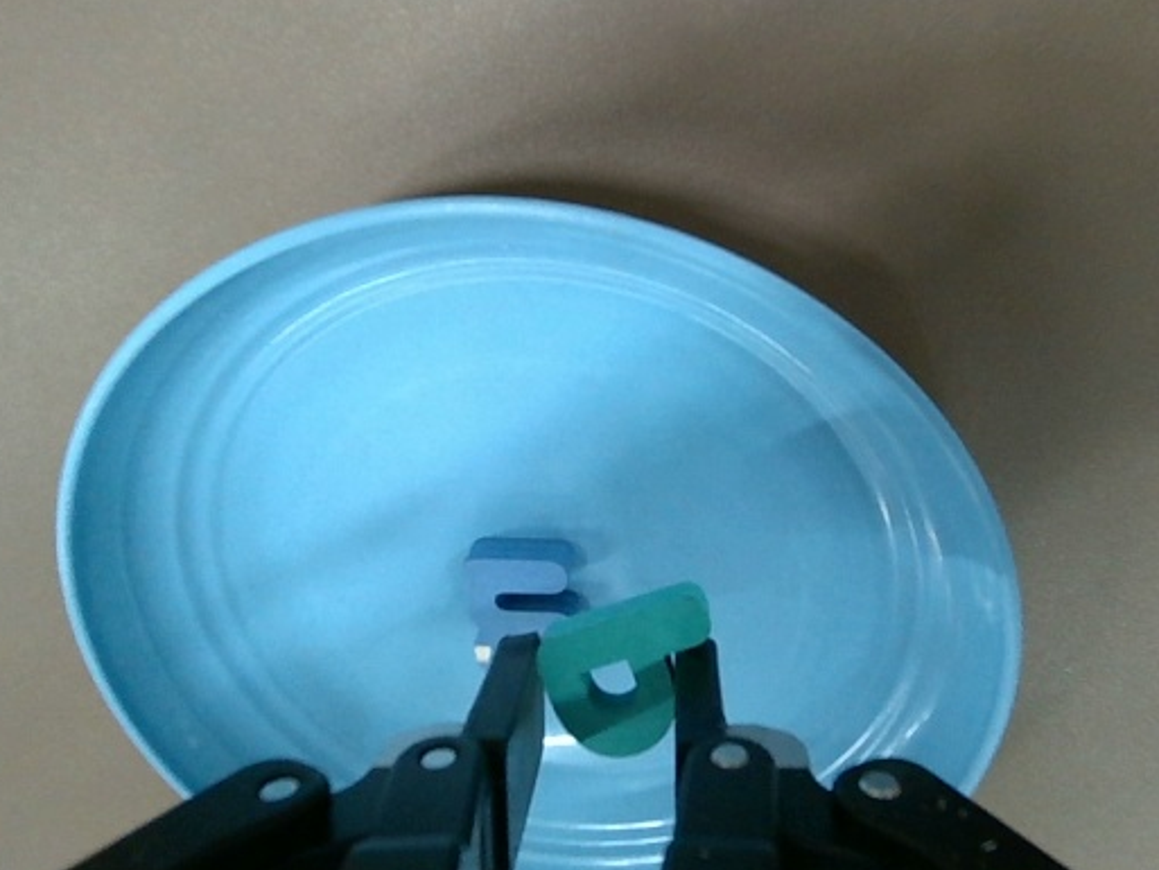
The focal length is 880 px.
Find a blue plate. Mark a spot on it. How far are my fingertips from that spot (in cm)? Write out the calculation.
Where the fingertips would meet: pixel (604, 689), depth ≈ 16.4 cm
Blue plate: pixel (394, 383), depth ≈ 17.7 cm
Ahead = object depth - fingertip depth = 17.7 - 16.4 = 1.3 cm
Right of the fingertips ≈ -4.3 cm
Down from the fingertips ≈ -5.7 cm
Distance = √(ahead² + right² + down²) = √(1.3² + (-4.3)² + (-5.7)²) = 7.3 cm
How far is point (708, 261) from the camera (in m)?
0.143
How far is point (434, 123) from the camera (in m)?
0.162
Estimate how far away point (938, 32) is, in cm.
14.7
